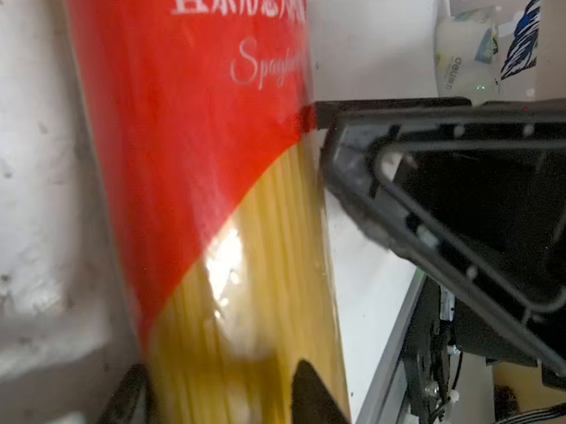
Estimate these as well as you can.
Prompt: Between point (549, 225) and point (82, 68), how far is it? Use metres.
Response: 0.123 metres

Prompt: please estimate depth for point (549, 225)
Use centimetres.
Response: 11.9 centimetres

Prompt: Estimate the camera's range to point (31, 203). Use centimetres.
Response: 7.2 centimetres

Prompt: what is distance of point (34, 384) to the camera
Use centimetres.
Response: 7.6 centimetres

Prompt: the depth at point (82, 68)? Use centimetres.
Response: 7.2 centimetres

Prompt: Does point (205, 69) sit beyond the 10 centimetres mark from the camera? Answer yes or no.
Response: no

